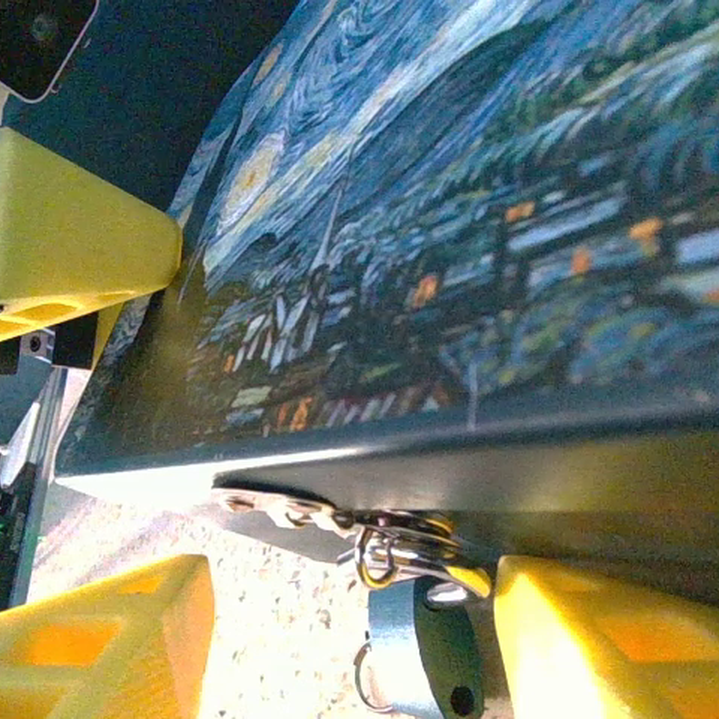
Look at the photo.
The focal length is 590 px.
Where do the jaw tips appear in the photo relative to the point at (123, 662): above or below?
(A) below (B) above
B
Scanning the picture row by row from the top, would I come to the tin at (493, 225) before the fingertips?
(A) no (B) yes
B
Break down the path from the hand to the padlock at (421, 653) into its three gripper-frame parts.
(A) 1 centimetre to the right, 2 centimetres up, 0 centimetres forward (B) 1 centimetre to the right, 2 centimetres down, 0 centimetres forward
B
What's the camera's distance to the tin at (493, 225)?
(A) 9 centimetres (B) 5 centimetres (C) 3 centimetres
B
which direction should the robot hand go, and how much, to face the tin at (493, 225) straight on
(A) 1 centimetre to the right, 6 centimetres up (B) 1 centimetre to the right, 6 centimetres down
A
